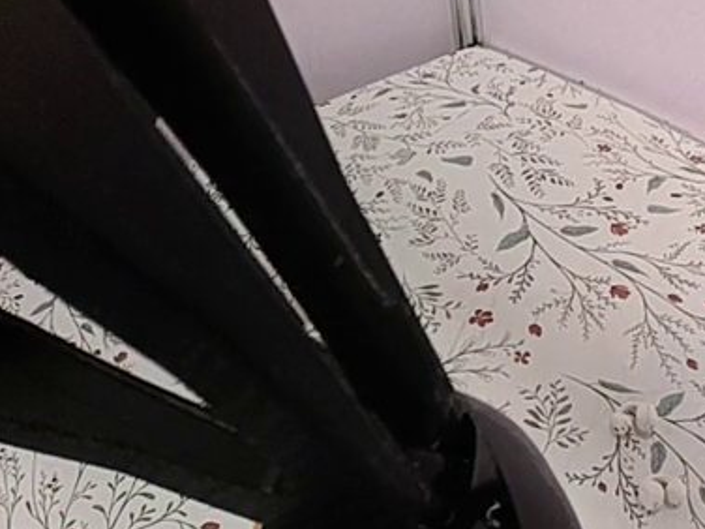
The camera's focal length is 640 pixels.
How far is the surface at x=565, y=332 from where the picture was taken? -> 0.417 metres from the camera.
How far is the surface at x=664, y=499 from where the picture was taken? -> 0.310 metres from the camera.
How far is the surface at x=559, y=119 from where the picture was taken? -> 0.634 metres from the camera.
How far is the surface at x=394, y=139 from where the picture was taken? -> 0.651 metres from the camera.
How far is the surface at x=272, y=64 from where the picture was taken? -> 0.069 metres from the camera.
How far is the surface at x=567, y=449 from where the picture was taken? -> 0.348 metres from the camera.
